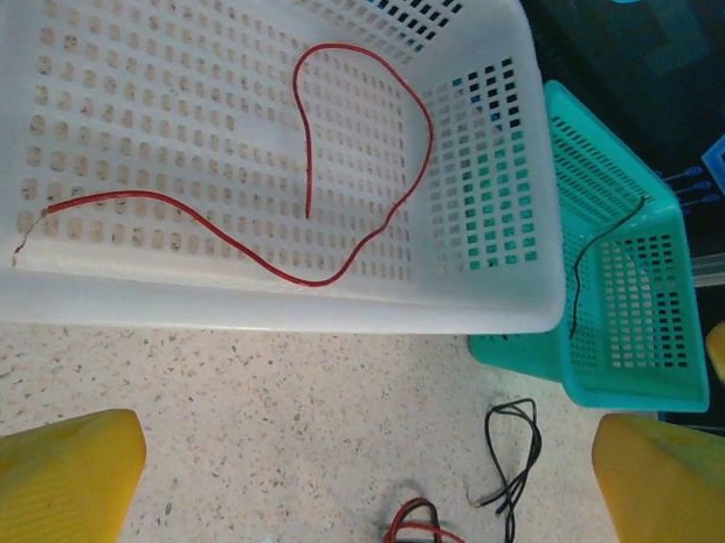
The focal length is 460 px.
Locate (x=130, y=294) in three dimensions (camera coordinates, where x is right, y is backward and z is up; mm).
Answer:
(-69, -134, -7)

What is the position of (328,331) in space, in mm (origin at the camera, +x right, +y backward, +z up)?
(-14, -179, -23)

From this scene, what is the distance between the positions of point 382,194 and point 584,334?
354 millimetres

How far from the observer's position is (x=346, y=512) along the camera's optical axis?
29.6 centimetres

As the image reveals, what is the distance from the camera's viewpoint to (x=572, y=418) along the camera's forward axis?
51.4cm

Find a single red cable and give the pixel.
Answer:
(309, 194)

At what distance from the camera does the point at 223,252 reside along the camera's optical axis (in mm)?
268

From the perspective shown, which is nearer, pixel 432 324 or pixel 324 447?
pixel 432 324

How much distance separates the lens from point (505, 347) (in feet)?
1.198

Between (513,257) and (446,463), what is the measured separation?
0.174 metres

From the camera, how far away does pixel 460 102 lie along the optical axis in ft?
1.212

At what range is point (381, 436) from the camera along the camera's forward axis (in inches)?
12.84

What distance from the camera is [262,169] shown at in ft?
0.944

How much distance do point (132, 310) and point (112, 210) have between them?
12.4 centimetres

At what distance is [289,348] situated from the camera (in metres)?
0.288

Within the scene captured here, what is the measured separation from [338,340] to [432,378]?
3.95 inches

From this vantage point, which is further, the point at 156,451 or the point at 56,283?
the point at 156,451

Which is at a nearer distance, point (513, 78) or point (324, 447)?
point (324, 447)
